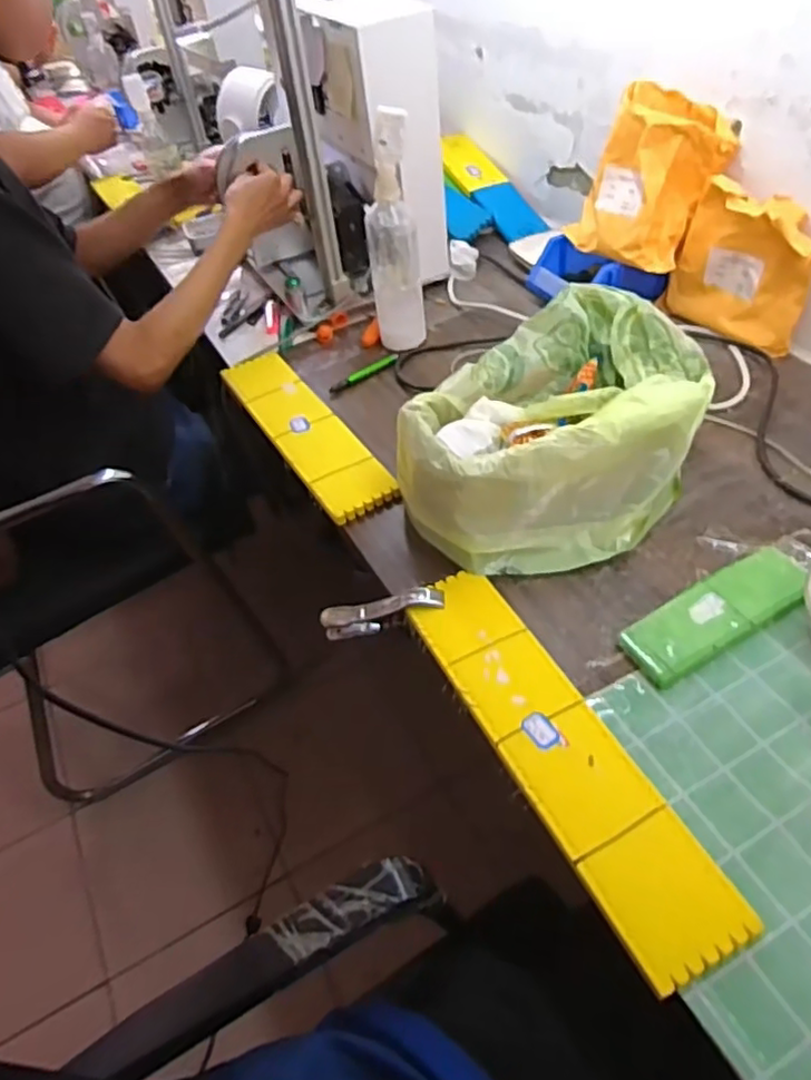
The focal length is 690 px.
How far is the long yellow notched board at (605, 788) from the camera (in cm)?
53.3
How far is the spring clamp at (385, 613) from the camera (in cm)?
65.4
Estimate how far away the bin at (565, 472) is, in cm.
68.8
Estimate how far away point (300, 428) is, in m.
0.837
